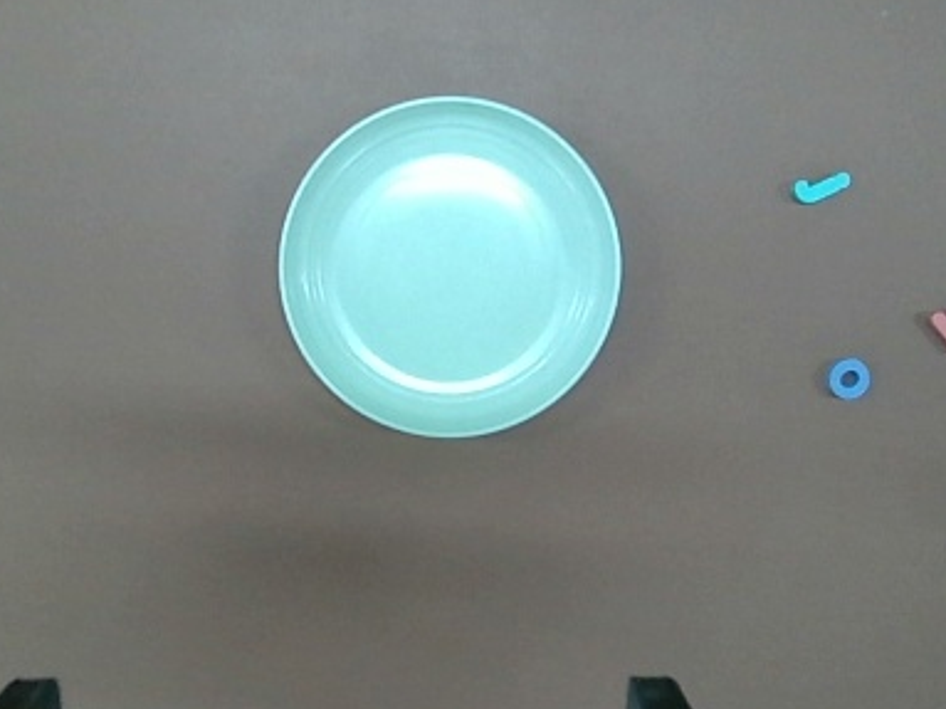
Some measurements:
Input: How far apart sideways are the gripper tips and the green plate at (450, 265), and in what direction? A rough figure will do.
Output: My estimate is 4cm right.
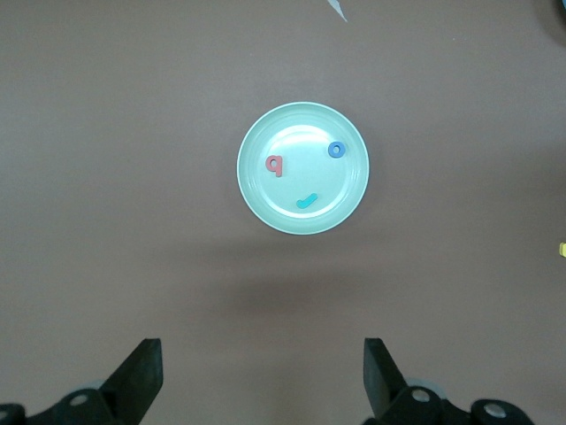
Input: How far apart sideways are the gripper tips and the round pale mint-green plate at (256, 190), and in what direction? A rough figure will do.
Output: My estimate is 4cm left.
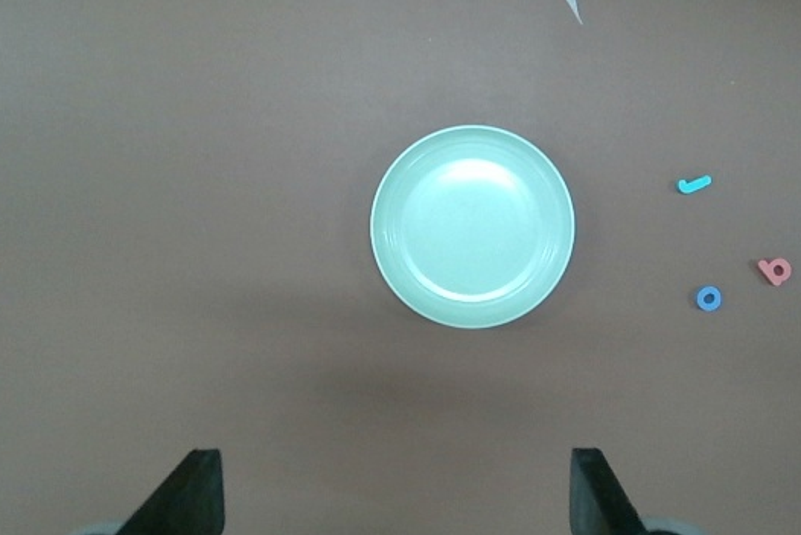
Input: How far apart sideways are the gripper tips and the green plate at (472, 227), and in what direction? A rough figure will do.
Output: My estimate is 5cm right.
